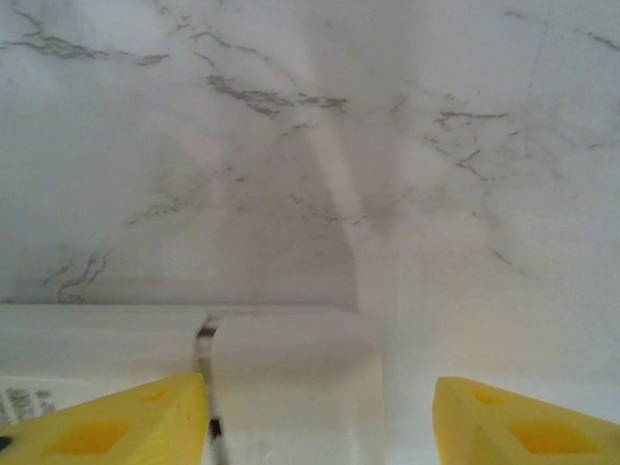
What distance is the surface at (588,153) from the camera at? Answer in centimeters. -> It's roughly 8.3 centimetres from the lens.
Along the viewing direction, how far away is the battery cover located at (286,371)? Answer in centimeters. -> Around 9.0 centimetres.
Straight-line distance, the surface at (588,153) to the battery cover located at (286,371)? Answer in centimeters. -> About 7.6 centimetres apart.
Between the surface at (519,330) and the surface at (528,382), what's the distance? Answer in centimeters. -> It comes to 1.5 centimetres.
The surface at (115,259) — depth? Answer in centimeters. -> Looks like 10.8 centimetres.
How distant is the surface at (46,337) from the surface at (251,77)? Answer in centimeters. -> Best guess: 7.8 centimetres.
